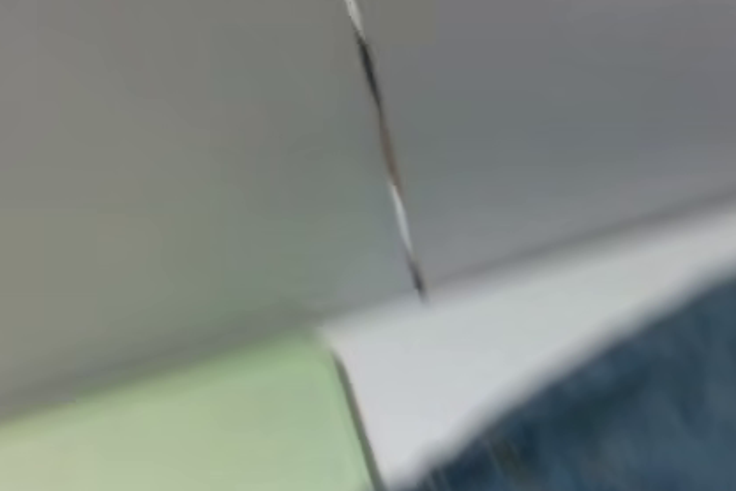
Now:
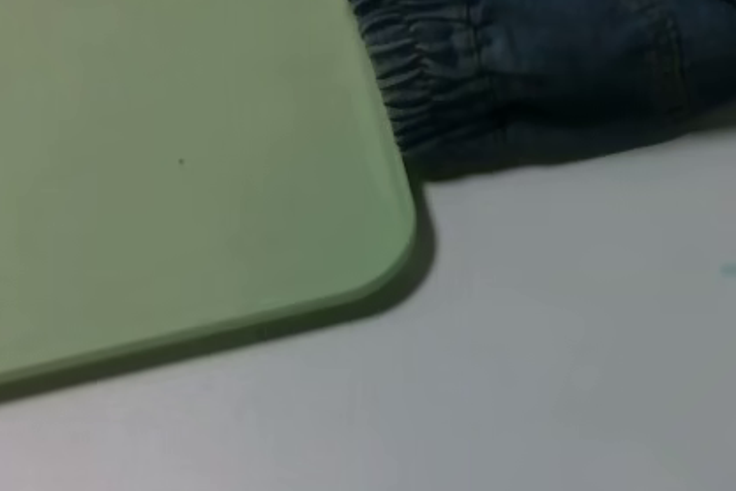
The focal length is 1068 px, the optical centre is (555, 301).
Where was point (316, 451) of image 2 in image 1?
out of view
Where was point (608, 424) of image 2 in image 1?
out of view
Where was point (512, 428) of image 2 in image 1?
out of view
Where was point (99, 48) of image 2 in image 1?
out of view
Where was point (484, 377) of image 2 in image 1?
out of view
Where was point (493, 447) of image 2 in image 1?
out of view
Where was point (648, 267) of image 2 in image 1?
out of view
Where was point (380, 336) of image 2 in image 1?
out of view
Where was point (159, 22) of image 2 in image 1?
out of view
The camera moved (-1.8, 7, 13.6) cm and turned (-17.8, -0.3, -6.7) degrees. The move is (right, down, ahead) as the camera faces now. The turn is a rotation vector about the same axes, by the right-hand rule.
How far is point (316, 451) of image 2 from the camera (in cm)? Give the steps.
Match in image 1: out of view, so can't triangulate
Depth by eye ≈ 31.5 cm
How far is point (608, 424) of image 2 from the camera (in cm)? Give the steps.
Match in image 1: out of view, so can't triangulate
Depth by eye ≈ 32.1 cm
